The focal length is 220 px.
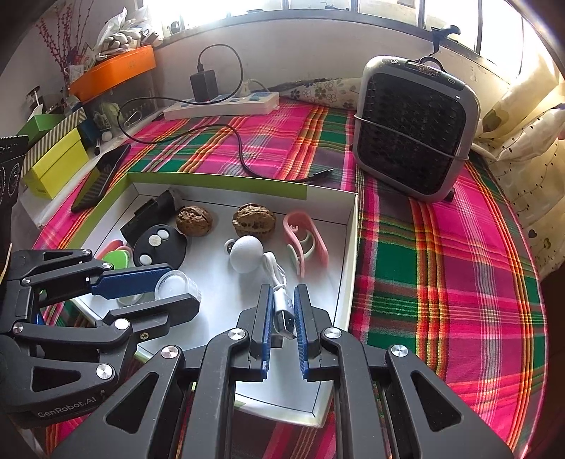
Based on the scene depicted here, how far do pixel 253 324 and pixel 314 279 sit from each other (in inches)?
2.73

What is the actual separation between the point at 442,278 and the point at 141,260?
23.7 centimetres

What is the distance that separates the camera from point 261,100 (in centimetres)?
33.1

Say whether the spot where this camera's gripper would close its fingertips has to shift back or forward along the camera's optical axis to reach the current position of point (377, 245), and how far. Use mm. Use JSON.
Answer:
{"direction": "forward", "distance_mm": 33}

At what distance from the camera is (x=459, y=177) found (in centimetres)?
22.8

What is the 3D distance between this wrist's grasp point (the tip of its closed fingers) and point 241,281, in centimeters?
3.5

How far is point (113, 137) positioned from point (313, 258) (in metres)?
0.594

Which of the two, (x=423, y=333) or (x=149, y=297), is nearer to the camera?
(x=423, y=333)

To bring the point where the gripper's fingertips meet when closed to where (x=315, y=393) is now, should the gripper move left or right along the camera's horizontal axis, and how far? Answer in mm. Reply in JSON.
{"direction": "right", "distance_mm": 19}

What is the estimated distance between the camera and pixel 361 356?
0.063 metres

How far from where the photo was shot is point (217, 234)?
174 millimetres

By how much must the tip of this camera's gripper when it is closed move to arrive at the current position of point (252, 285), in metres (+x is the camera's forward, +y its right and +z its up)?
(0.016, -0.020, 0.003)

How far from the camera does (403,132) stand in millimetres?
154

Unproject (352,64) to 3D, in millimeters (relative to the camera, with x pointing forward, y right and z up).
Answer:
(315, 144, 344)

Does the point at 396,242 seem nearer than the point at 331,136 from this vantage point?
Yes

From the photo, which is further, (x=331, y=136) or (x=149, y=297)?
(x=331, y=136)

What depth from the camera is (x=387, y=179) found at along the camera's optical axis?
198 millimetres

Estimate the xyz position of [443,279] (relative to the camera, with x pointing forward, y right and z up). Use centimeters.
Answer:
(13.9, 13.2, -3.4)

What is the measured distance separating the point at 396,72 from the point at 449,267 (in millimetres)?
171

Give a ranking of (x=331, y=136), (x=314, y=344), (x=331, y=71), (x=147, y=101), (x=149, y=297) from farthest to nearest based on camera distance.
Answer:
(x=147, y=101)
(x=331, y=71)
(x=331, y=136)
(x=149, y=297)
(x=314, y=344)

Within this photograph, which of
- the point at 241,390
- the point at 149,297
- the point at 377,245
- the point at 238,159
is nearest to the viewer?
the point at 241,390

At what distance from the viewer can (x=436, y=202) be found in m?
0.192

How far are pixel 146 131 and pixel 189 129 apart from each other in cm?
14.6

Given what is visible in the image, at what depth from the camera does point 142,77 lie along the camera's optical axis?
1.224ft

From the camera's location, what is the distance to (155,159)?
0.272 metres

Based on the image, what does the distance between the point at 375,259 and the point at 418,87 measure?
0.148m

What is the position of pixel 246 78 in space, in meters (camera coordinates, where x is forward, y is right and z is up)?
(0.401, -0.080, 0.366)
